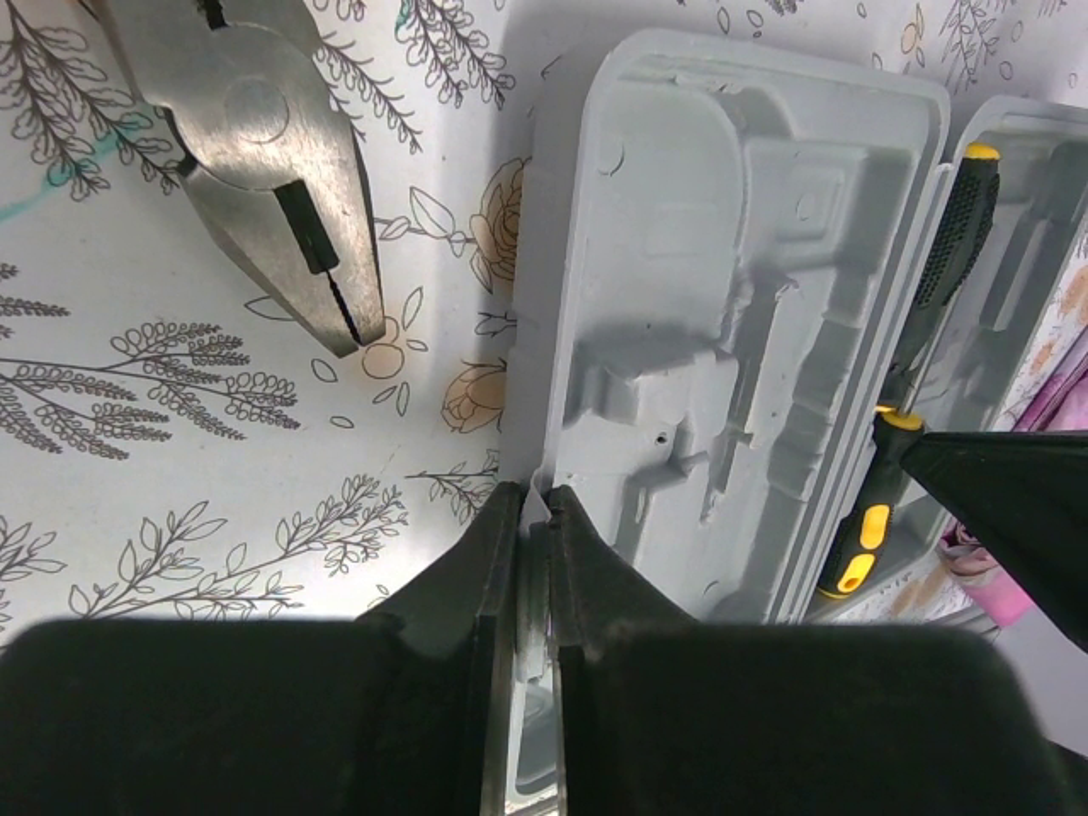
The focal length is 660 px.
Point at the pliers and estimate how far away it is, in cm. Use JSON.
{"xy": [274, 174], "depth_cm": 9.1}
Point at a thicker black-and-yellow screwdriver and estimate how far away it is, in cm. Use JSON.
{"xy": [859, 543], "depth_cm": 26.0}
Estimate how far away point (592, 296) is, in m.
0.15
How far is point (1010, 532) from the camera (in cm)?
22.4
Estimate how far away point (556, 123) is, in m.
0.12
